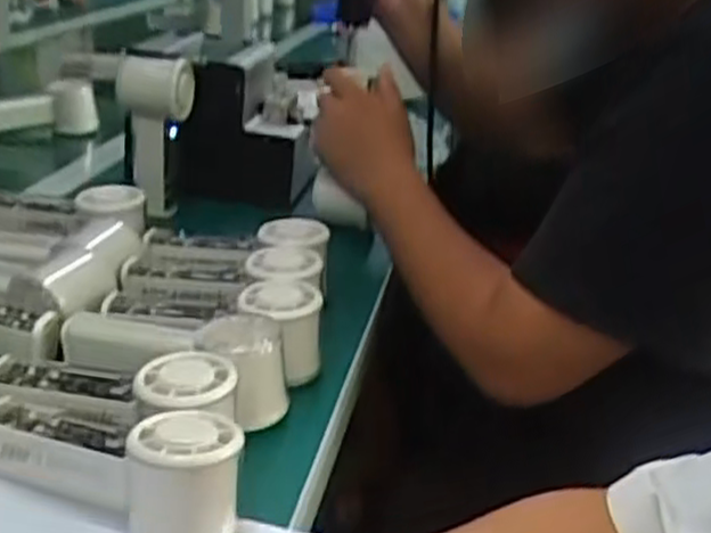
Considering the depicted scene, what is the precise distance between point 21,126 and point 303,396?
64.8cm

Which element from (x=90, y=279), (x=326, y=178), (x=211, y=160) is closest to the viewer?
(x=90, y=279)

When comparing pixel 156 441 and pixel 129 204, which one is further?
pixel 129 204

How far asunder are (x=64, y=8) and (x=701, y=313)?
1903 mm

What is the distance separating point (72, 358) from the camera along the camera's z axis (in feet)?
1.828

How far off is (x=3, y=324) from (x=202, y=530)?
0.209 m

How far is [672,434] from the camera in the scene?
0.635 meters

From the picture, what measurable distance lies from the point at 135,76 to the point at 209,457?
1.885ft

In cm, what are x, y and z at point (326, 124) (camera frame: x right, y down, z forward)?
(-2.8, -13.5, 83.0)

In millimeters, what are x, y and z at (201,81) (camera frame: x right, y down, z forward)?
(-151, -181, 854)

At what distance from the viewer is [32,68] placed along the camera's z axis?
6.611 ft

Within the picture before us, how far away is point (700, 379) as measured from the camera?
606mm

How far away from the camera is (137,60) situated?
2.782 ft

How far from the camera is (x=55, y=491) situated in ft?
1.528

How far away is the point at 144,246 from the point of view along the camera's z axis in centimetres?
70.8

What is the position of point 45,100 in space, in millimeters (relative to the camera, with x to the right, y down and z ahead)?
(-374, -200, 1051)

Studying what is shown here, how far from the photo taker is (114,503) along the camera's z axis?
17.74 inches

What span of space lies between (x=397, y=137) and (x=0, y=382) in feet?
1.751

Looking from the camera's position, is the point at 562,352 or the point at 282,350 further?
the point at 562,352

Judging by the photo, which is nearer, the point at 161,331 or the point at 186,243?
the point at 161,331

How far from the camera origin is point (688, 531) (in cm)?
32.9

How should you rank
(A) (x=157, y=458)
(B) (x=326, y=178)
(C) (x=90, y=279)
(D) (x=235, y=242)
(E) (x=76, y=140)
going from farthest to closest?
(E) (x=76, y=140) → (B) (x=326, y=178) → (D) (x=235, y=242) → (C) (x=90, y=279) → (A) (x=157, y=458)

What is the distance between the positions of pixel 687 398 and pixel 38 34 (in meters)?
1.628
